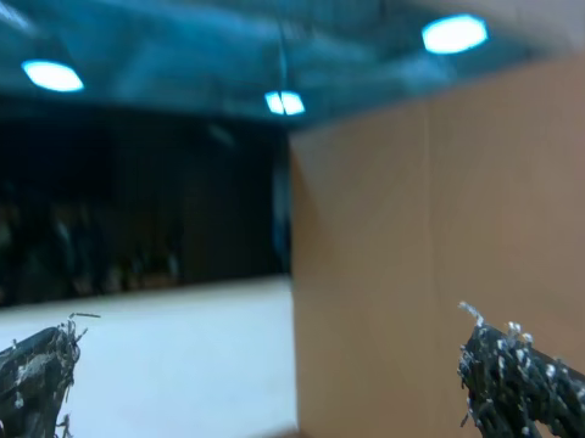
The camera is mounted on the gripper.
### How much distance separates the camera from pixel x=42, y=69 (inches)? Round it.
29in

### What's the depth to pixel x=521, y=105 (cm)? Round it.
57cm

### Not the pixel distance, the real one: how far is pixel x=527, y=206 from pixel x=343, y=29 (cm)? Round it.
42cm

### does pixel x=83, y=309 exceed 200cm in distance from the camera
nope

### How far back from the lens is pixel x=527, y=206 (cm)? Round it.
57cm

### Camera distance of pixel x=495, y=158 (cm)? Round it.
60cm

